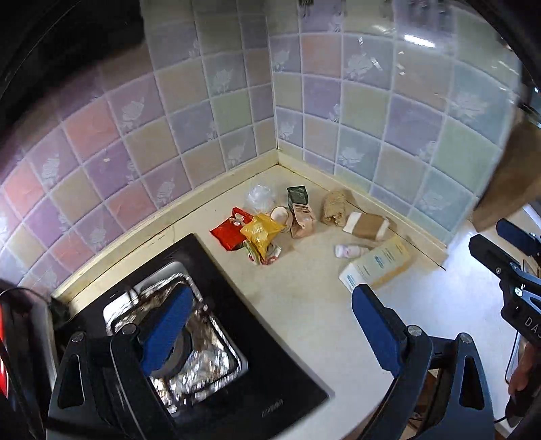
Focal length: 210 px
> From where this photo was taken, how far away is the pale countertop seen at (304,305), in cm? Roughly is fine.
32
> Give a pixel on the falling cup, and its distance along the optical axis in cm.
Not in view
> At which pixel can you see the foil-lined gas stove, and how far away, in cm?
(189,338), 27 centimeters
